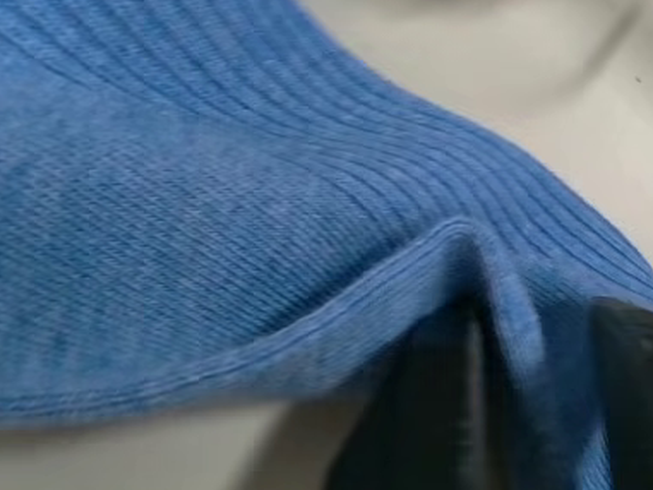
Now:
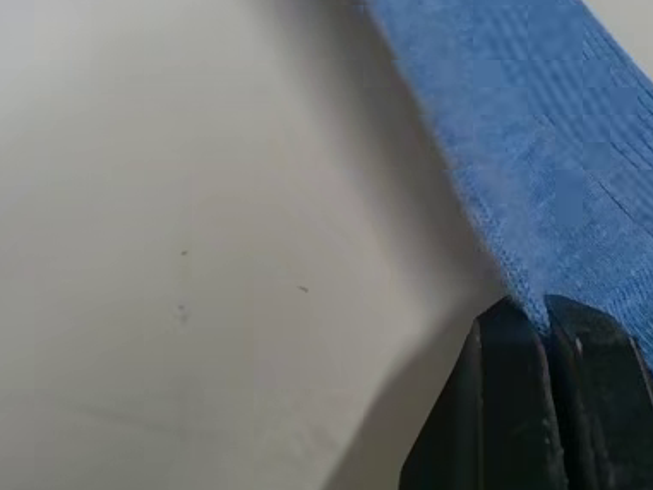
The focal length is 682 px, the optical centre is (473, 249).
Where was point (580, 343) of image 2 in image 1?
on the gripper
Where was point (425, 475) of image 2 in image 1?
on the gripper
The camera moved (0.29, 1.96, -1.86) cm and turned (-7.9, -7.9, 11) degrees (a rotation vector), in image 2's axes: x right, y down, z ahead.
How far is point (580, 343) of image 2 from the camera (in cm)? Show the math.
Same point in image 1: it moves with the camera, so can't triangulate
Depth by eye ≈ 7.9 cm
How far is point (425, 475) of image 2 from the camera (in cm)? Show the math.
Same point in image 1: it moves with the camera, so can't triangulate
Depth by eye ≈ 6.4 cm
